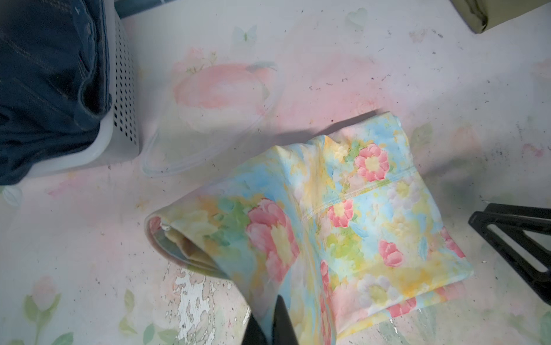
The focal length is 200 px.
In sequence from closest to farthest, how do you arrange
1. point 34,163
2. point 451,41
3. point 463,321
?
point 34,163 → point 463,321 → point 451,41

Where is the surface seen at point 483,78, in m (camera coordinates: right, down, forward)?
(0.336, -0.141, 0.345)

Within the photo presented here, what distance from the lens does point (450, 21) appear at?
1.201 feet

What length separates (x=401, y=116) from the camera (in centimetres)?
33.0

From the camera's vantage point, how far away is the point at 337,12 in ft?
1.213

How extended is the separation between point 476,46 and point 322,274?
432mm

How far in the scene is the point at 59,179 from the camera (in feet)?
1.005

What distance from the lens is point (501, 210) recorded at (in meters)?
0.228

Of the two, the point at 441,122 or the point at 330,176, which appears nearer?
the point at 330,176

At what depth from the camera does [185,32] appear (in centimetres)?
36.1

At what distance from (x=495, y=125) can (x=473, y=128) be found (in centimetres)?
3.5

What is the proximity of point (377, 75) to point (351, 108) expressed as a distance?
0.071 meters

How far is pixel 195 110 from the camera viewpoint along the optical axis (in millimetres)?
330

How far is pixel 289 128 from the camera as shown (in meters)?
0.324

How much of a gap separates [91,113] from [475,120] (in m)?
0.524

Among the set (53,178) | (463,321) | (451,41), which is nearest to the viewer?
(463,321)

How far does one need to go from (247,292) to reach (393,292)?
24.4cm

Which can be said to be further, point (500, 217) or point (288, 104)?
point (288, 104)

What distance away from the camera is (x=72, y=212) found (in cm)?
29.6

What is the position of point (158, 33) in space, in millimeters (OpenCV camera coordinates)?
(-208, -228, 360)

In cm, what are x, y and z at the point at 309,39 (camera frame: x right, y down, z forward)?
(5.7, -21.1, 35.8)

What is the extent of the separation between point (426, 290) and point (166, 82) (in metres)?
0.473

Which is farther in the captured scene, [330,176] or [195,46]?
[195,46]
